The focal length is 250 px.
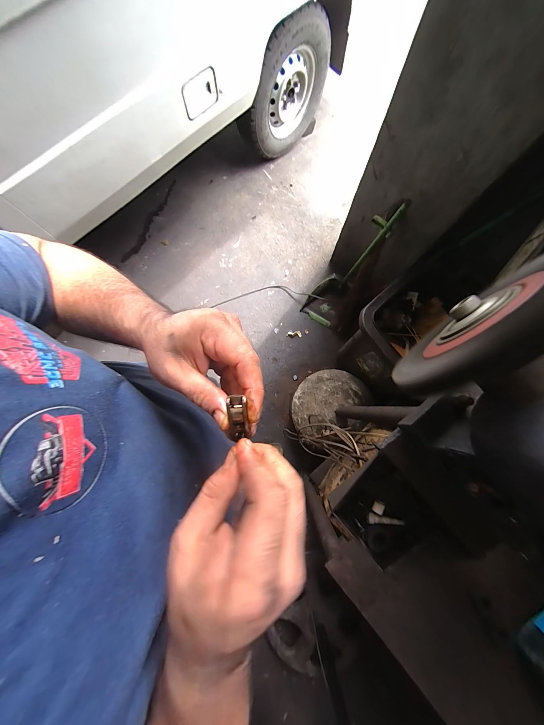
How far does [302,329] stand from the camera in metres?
1.500

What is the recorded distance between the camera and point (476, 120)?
2.000 feet

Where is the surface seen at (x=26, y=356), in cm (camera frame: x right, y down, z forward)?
(-17.6, -0.4, 18.0)

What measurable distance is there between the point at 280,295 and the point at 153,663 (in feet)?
4.967

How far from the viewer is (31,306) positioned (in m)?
0.246

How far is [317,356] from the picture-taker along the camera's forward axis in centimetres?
143.2

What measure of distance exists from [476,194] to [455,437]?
0.804m

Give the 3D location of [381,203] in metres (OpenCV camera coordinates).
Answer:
(0.426, -0.616, 0.973)

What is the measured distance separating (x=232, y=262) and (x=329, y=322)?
2.423ft

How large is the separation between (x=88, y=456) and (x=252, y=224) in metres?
1.837

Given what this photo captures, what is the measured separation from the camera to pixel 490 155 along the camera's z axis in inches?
24.62

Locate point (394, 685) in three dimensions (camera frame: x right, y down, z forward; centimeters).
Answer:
(64.7, 170.0, 132.0)

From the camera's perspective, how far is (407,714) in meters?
1.268

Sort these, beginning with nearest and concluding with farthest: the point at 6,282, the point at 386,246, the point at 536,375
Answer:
the point at 536,375, the point at 6,282, the point at 386,246

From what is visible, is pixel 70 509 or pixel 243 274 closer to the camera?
pixel 70 509

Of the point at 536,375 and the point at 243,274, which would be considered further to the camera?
the point at 243,274

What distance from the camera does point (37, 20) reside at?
68.0cm

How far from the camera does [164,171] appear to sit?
122.5cm

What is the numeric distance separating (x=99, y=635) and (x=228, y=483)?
0.125 meters

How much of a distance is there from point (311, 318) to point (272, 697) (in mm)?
1885

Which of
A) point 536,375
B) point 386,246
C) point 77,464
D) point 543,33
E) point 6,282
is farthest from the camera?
point 386,246

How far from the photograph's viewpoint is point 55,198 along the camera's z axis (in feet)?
3.119

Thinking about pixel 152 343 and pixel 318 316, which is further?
pixel 318 316
